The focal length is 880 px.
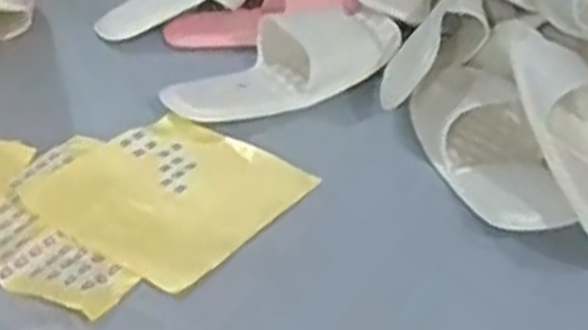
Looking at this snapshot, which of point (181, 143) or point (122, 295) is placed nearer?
point (122, 295)

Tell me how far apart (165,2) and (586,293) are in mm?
530

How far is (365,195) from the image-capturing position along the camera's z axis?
706mm

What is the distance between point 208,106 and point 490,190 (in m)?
0.270

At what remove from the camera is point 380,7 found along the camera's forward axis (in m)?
0.912

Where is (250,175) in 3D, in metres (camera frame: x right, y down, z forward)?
(-0.034, 0.008, 0.701)

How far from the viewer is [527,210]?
62.2cm

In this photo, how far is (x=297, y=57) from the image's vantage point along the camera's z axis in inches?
32.46

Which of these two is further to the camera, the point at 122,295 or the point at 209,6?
the point at 209,6

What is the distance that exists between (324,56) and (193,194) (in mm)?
187

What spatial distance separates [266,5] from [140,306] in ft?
1.538

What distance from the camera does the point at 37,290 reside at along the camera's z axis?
0.570 meters

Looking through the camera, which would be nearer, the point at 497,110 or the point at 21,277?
the point at 21,277

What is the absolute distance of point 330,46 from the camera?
30.60 inches

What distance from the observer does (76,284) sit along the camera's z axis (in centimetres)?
57.7

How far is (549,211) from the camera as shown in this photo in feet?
2.013

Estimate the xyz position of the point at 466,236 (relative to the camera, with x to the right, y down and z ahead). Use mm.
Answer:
(128, 53, 648)

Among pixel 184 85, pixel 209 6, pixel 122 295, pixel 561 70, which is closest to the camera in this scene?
pixel 122 295

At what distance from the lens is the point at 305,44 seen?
0.788 meters

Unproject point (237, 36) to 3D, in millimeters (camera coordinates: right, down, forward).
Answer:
(-61, -138, 944)

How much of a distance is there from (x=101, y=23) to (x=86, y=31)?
2.2 cm

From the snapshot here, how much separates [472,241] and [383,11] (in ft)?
1.097

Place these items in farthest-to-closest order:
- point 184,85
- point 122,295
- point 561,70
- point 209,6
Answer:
1. point 209,6
2. point 184,85
3. point 561,70
4. point 122,295
